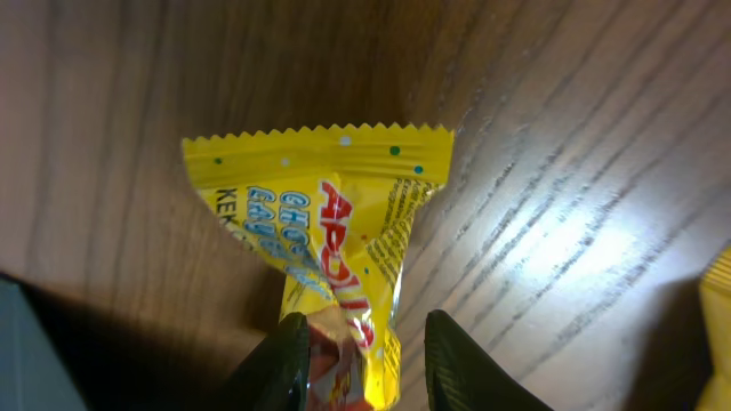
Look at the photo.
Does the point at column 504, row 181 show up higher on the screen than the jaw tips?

yes

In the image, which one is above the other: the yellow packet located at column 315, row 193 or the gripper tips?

the yellow packet located at column 315, row 193

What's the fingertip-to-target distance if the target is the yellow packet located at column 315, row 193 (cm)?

4

